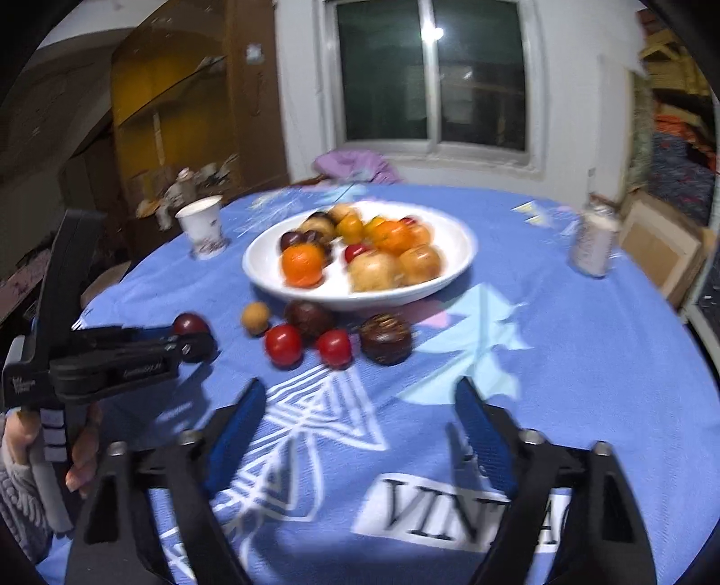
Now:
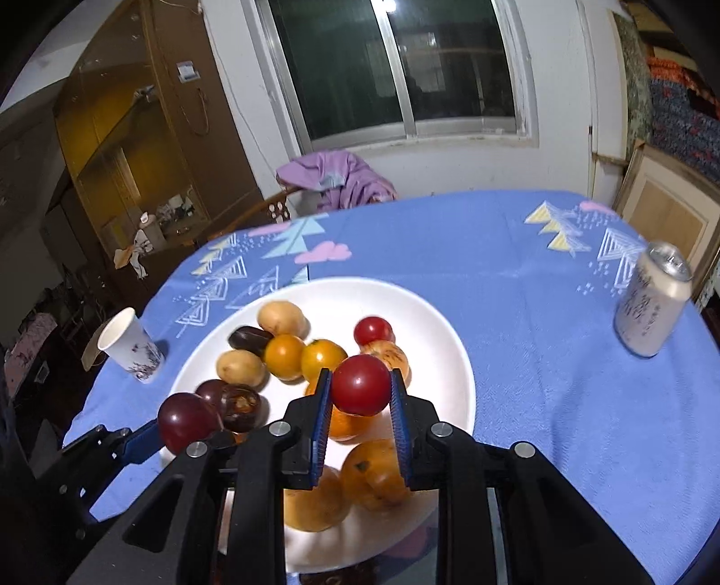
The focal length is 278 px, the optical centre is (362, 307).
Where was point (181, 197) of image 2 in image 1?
[215, 166]
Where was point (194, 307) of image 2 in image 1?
[252, 223]
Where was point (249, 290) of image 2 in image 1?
hidden
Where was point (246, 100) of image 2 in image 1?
[297, 93]
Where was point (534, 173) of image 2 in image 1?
hidden
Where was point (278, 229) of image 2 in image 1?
[326, 189]
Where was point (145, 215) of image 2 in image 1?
[185, 170]
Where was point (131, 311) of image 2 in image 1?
[213, 200]
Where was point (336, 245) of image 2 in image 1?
[375, 201]
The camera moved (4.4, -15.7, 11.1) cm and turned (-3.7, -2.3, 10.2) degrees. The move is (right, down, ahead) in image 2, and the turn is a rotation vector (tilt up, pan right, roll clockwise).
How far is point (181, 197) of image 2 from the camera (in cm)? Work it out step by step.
Match in image 1: (215, 166)
Lens distortion: too large to triangulate
Estimated depth ≈ 128.3 cm
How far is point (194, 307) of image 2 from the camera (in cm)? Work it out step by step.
Match in image 1: (252, 223)
Lens distortion: too large to triangulate
Estimated depth ≈ 38.3 cm
